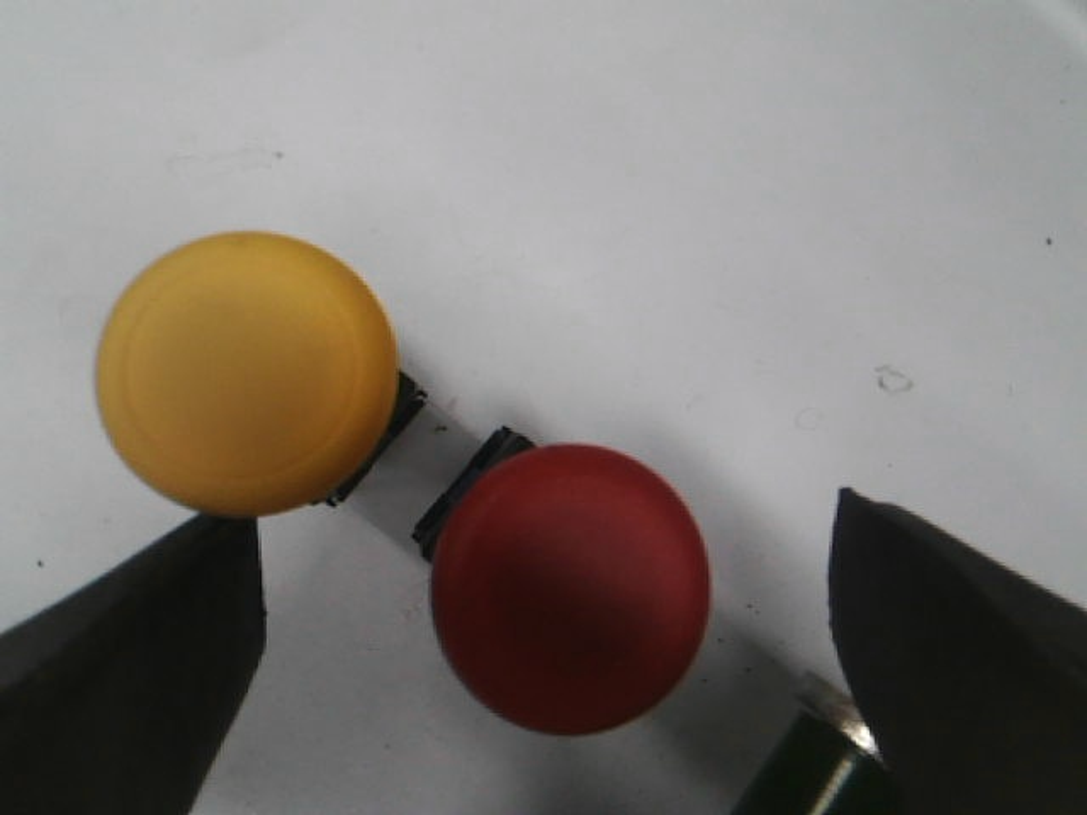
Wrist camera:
1. At a 0.88 inches opening, is the red button at pixel (x=571, y=588) too wide for the gripper fingers?
[A] Yes
[B] No
A
2. Which direction, right or left, would a robot push the red button at pixel (x=571, y=588) to get it to the yellow button at pixel (x=248, y=372)?
[A] right
[B] left
B
3. Moving the red button at pixel (x=571, y=588) toward the yellow button at pixel (x=248, y=372): up or down, as seen in the picture?
[A] down
[B] up
B
